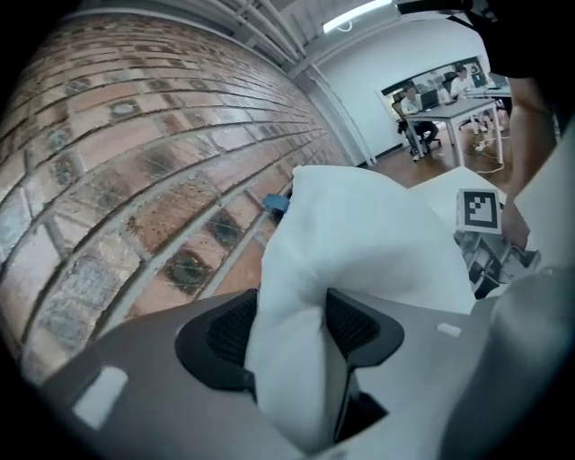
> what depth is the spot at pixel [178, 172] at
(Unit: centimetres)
Looks like 13.6 cm.
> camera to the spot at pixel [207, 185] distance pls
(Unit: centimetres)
Depth: 16.4 cm.
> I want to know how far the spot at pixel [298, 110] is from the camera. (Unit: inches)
Its depth is about 30.8 in.
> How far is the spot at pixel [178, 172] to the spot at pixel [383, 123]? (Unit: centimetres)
Looks like 360.7 cm.
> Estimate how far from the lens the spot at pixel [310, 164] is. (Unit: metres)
Maybe 0.496 m.
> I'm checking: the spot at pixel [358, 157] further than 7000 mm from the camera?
no
